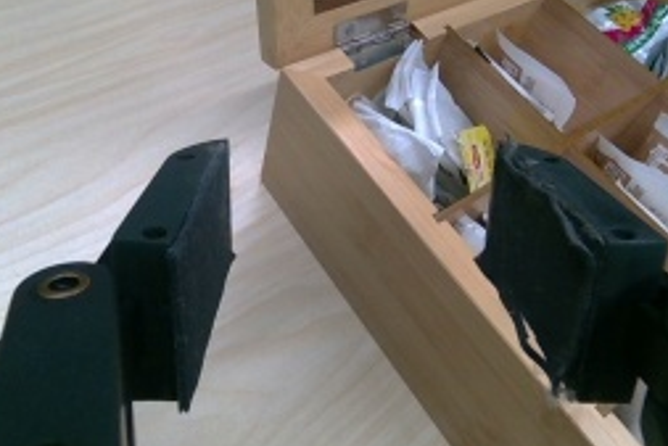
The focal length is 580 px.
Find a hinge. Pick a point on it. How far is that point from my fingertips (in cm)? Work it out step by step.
Where the fingertips would meet: pixel (363, 196), depth ≈ 11.4 cm
Hinge: pixel (373, 35), depth ≈ 23.6 cm
Ahead = object depth − fingertip depth = 23.6 − 11.4 = 12.2 cm
Right of the fingertips ≈ 1.5 cm
Down from the fingertips ≈ -5.8 cm
Distance = √(ahead² + right² + down²) = √(12.2² + 1.5² + (-5.8)²) = 13.6 cm
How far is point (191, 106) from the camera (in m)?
0.29
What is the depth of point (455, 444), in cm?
21.1
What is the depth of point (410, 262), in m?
0.19
